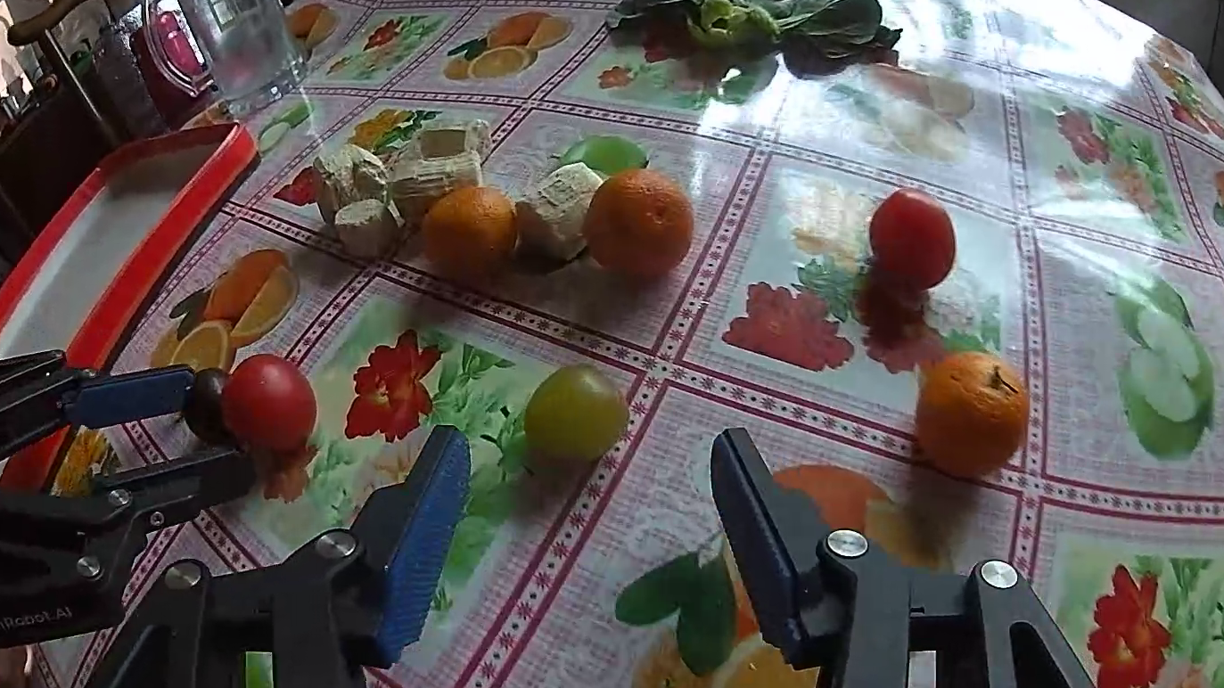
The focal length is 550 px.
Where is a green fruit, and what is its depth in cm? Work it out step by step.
Pixel: (575, 416)
Opposite edges: (524, 413), (628, 413)
Size in pixels = 628 - 524 = 104 px
Actual size ≈ 2.7 cm
Depth = focal length * actual size / size in pixels = 550 * 2.7 / 104 = 14.3 cm
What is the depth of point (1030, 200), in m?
0.18
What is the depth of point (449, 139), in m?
0.23
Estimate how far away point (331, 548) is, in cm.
7.2
